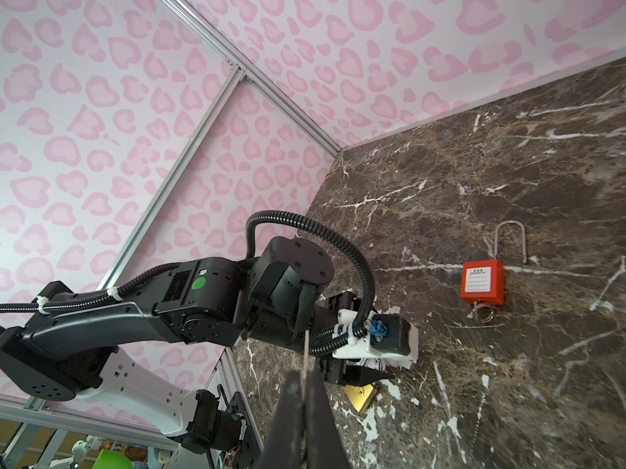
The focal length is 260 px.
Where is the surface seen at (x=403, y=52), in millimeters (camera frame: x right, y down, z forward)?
(176, -333, 522)

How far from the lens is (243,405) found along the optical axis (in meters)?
0.604

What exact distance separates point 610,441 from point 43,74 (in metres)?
1.080

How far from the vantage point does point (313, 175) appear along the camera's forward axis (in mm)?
946

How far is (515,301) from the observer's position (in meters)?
0.301

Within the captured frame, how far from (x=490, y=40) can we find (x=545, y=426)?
491mm

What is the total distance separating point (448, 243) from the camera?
40.2cm

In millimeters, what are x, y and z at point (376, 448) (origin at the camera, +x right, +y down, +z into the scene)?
(80, 255, 336)

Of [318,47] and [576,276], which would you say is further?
[318,47]

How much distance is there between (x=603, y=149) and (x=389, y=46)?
380 millimetres

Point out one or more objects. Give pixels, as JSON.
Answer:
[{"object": "key", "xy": [306, 345]}]

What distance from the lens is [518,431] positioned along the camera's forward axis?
0.249 metres

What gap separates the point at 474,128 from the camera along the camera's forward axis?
1.559ft

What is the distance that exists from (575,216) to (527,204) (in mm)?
50

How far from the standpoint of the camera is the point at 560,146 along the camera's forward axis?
347 mm

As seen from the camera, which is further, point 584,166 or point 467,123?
point 467,123

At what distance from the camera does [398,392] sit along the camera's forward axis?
35.1cm

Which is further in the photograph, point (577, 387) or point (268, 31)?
point (268, 31)
